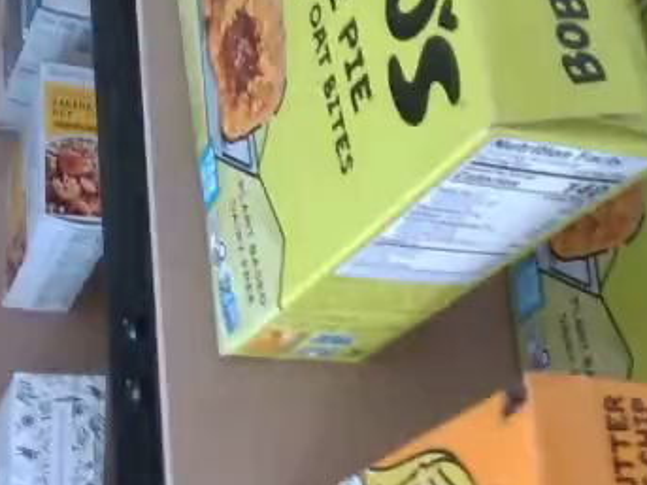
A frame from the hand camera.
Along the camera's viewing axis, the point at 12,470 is 77.2 cm out.
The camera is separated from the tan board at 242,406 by 34.1 cm.
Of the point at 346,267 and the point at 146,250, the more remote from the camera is the point at 146,250.
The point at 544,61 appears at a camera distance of 23.2 cm.
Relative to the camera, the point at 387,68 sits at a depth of 25.9 cm.
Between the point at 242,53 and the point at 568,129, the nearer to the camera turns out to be the point at 568,129.
